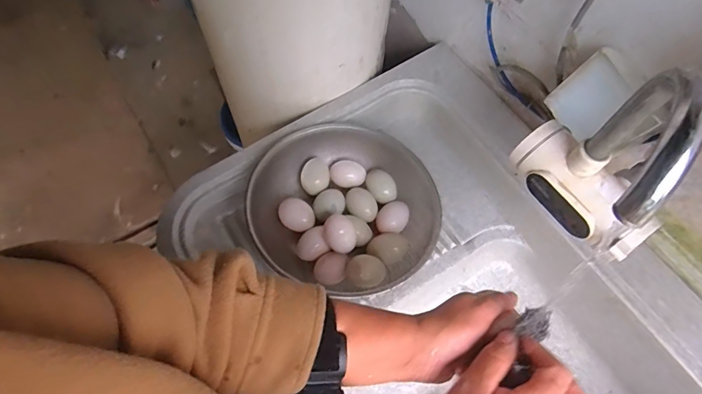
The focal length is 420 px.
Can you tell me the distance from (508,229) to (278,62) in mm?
448

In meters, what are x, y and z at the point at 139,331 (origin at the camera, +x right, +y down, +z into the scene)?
(-0.125, 0.080, 0.251)

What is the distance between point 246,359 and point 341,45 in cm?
45.2

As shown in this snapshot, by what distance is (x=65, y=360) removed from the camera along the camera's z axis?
0.17 m

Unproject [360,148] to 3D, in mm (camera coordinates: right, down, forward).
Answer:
(16, -79, 695)

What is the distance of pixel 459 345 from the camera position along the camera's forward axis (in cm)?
35.7

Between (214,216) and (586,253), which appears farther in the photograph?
(214,216)

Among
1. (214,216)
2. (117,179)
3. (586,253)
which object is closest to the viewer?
(586,253)

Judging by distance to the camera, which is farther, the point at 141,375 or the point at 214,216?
the point at 214,216

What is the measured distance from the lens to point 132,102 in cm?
159.8

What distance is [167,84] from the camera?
1.60 meters

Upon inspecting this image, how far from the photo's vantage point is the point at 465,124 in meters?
0.72

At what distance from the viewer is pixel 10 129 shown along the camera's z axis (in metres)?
1.49

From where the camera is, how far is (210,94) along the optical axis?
1579 mm

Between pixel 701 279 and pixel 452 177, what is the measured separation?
366 millimetres

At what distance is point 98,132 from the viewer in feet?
4.98

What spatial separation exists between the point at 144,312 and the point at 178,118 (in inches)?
59.03

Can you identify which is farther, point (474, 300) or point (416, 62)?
point (416, 62)

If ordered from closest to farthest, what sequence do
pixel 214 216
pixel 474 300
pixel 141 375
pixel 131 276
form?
pixel 141 375 < pixel 131 276 < pixel 474 300 < pixel 214 216

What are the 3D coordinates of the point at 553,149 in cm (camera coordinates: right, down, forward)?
(20.9, -4.9, 43.5)

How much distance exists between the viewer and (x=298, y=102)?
67.8cm

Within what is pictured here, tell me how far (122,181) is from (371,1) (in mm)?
1283

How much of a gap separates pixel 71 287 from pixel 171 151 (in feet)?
4.50
